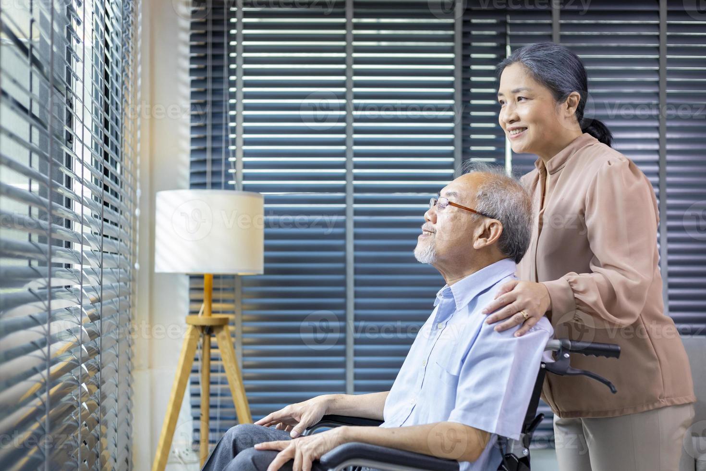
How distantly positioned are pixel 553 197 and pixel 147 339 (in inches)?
89.8

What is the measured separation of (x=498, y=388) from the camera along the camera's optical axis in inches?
56.7

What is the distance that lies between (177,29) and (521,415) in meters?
2.71

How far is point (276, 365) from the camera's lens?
3086mm

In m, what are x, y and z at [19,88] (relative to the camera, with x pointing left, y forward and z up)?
(0.73, 1.27, 0.32)

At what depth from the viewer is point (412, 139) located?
3.20 metres

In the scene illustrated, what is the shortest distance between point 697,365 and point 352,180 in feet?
6.31

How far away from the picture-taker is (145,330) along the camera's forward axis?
10.2 feet

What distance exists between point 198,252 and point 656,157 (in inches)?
101

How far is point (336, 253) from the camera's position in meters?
3.16

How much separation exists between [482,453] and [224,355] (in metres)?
1.50

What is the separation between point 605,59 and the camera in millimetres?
3268

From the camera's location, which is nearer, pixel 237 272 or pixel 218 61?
pixel 237 272

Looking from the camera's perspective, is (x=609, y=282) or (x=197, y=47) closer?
(x=609, y=282)

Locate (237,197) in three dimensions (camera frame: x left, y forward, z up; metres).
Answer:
(0.51, 2.54, 0.17)

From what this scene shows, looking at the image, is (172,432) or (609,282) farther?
(172,432)

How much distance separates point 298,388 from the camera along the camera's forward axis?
309cm

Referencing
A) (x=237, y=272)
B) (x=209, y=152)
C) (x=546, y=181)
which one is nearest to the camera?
(x=546, y=181)

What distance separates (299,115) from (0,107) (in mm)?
2048

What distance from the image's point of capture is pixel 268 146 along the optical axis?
10.4 ft

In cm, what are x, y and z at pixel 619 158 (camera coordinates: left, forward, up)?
(-76, 165, 22)

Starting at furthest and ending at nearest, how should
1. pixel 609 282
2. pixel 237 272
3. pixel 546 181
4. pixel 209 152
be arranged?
pixel 209 152 > pixel 237 272 > pixel 546 181 > pixel 609 282

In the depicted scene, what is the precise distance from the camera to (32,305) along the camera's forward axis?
1.41 meters
